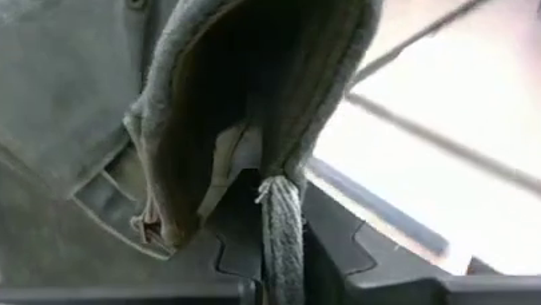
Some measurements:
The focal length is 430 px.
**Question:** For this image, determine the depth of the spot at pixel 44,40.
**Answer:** 14.0 centimeters, roughly.

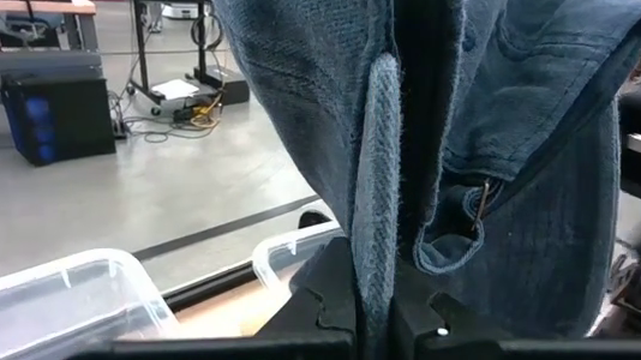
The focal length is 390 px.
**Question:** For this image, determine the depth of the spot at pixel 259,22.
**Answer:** 9.8 centimeters, roughly.

